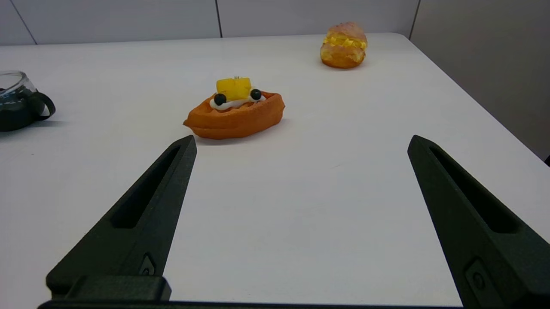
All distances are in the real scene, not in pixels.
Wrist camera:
Give an estimate of the distance between the spot at (215, 97) and the spot at (348, 137). Round it. 17 cm.
Out of the spot at (377, 264) and the cream puff, which one is the farther away? It may not be in the frame, in which case answer 'N/A'. The cream puff.
Quick one: depth of the spot at (240, 186)? Round it. 29 cm.
